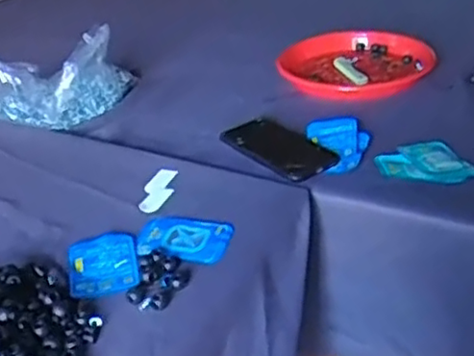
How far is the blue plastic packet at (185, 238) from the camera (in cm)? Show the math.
Edges: (137, 234), (228, 246)
Actual size parallel to the image plane ~ 9.5 cm
Apparent size = sqrt((228 - 137)**2 + (246 - 234)**2) = 92 px
Focal length ~ 660 px
Distance from the camera = focal length * actual size / apparent size = 660 * 9.5 / 92 = 68.2 cm
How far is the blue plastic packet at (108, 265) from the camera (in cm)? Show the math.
Edges: (69, 265), (138, 265)
Actual size parallel to the image plane ~ 6.9 cm
Apparent size = 138 - 69 = 69 px
Distance from the camera = focal length * actual size / apparent size = 660 * 6.9 / 69 = 66.0 cm
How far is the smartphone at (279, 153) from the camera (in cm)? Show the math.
Edges: (219, 136), (339, 160)
Actual size parallel to the image plane ~ 15.6 cm
Apparent size = sqrt((339 - 219)**2 + (160 - 136)**2) = 122 px
Distance from the camera = focal length * actual size / apparent size = 660 * 15.6 / 122 = 84.4 cm
